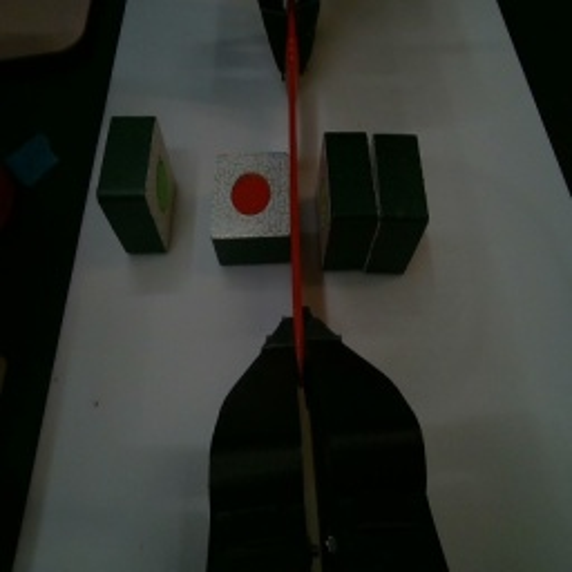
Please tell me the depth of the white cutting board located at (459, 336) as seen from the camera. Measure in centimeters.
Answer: Roughly 14.2 cm.
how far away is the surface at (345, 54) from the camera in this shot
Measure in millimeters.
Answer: Depth: 200 mm.
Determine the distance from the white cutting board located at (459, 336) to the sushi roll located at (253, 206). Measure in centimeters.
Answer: My estimate is 9.5 cm.
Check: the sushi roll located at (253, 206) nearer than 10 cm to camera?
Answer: No.
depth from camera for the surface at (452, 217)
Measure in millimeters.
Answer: The depth is 162 mm.
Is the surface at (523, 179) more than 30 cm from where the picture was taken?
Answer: No.
